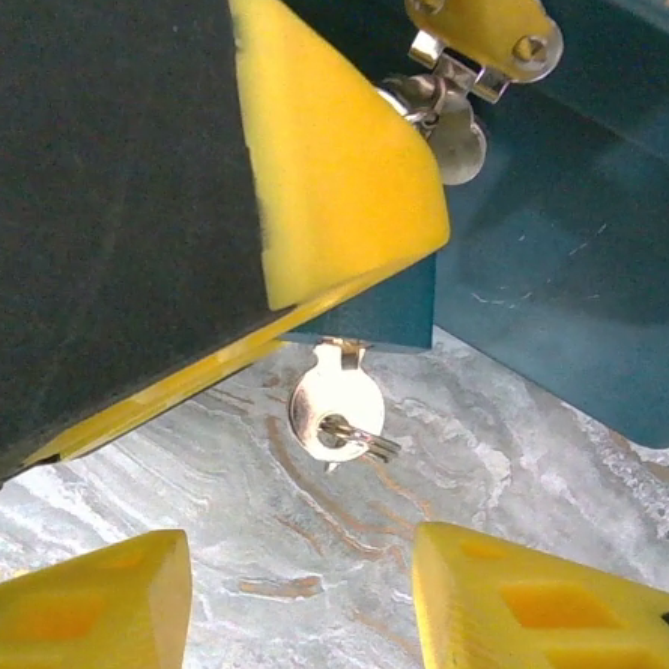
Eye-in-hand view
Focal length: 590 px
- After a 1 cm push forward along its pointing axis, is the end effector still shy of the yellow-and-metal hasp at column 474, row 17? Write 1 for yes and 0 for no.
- 1
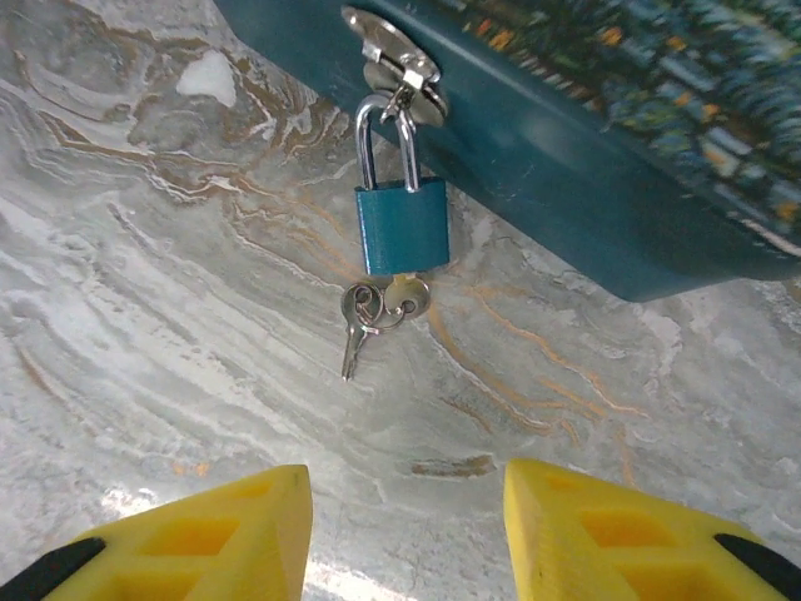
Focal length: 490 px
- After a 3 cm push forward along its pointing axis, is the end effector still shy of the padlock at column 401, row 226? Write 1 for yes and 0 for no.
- 1
